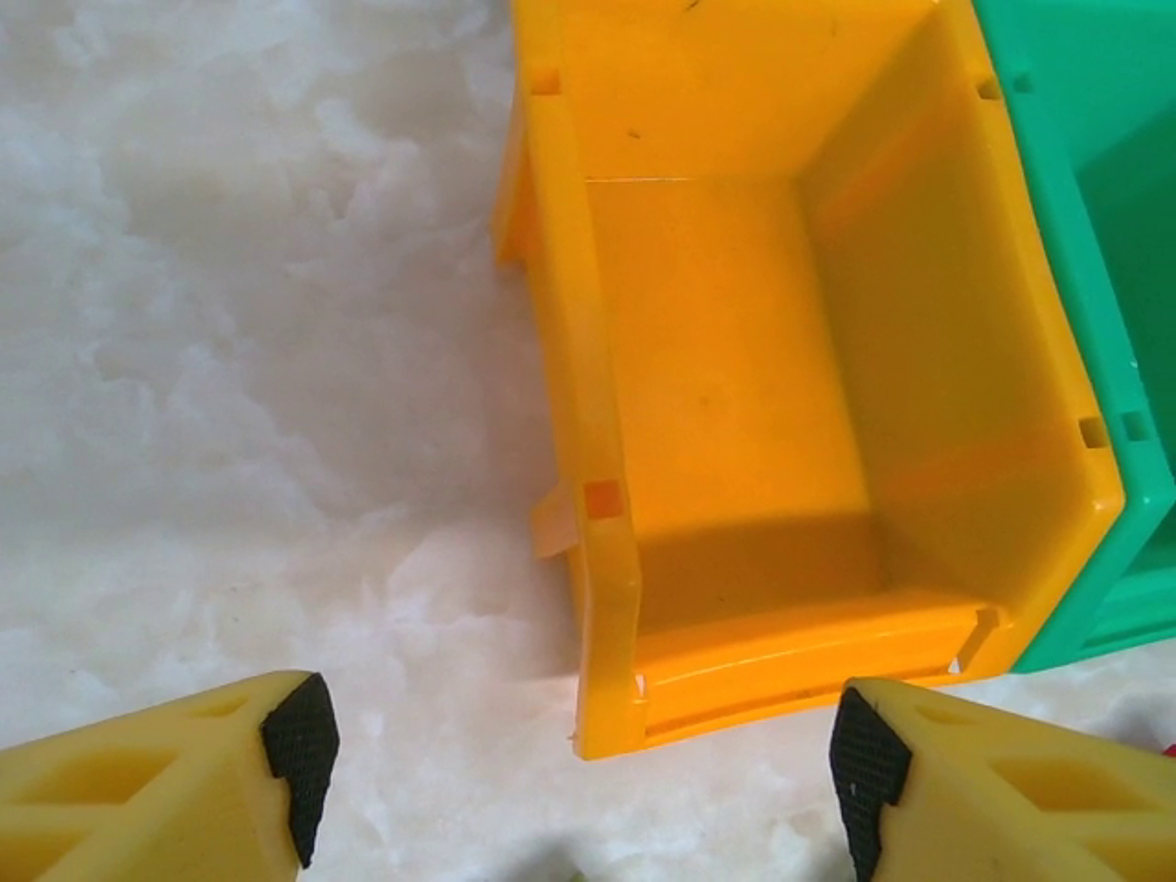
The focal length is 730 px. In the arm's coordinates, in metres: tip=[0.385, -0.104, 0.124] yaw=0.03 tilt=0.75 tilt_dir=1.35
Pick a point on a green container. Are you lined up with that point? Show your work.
Green container: at (1085, 65)
Going straight down, the gripper lands at: (488, 675)
Gap right in the picture ≈ 0.159 m
Gap up in the picture ≈ 0.174 m
Picture right, in the arm's axes = (cos(yaw), sin(yaw)) = (cos(0.03), sin(0.03)) = (1.000, 0.030)
Picture up, in the arm's axes = (-sin(yaw), cos(yaw)) = (-0.030, 1.000)
Move = gap right × picture right + gap up × picture up = 0.159 × (1.000, 0.030) + 0.174 × (-0.030, 1.000) = (0.154, 0.179) m
Target = tip + move = (0.385, -0.104) + (0.154, 0.179) = (0.539, 0.075) m
Distance to move = √(0.154² + 0.179²) = 0.236 m
Lined up (within 0.02 m)? 0.236 ≥ 0.02, so no
